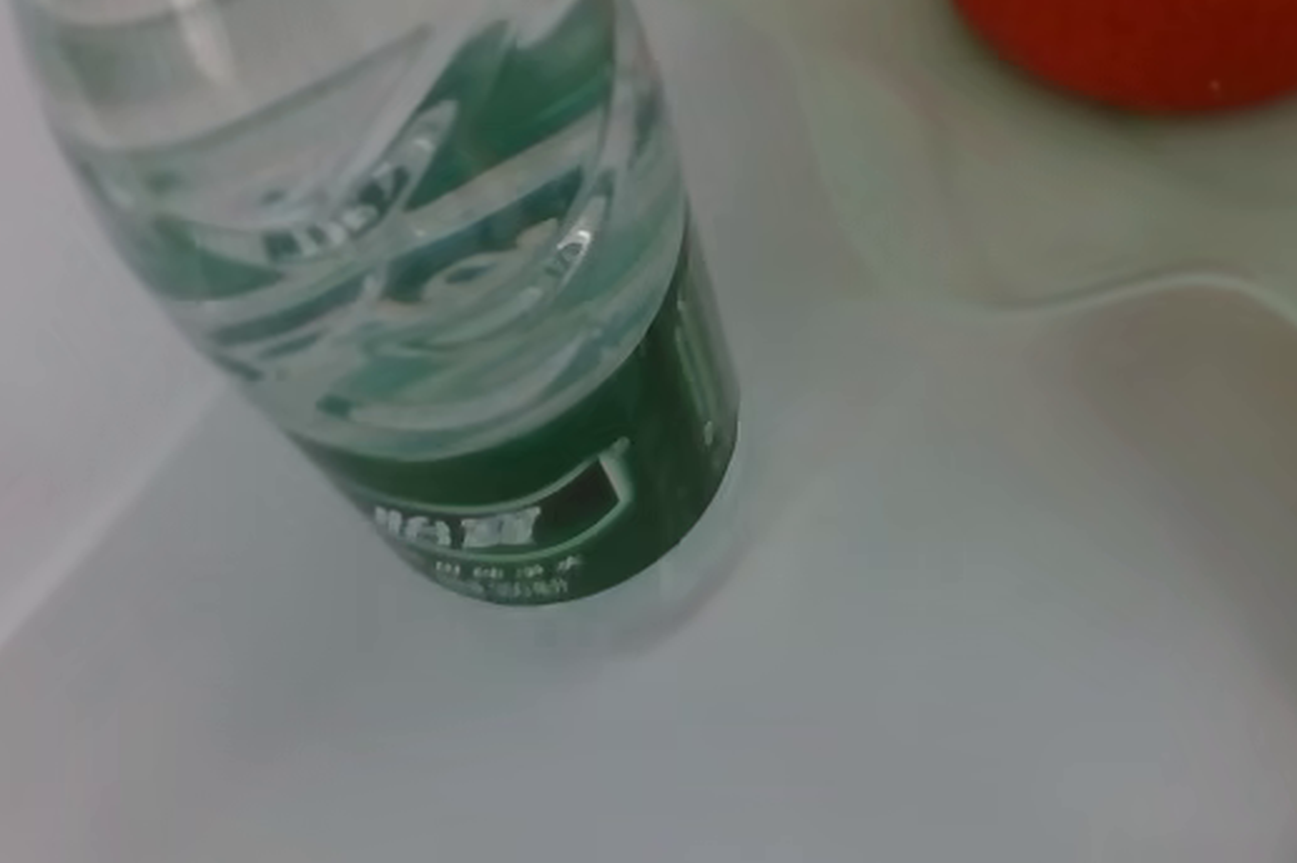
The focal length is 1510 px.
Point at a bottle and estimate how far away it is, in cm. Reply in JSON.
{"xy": [362, 126], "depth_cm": 13.0}
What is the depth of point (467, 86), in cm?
13.4
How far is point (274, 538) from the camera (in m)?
0.258
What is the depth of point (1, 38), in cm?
30.7
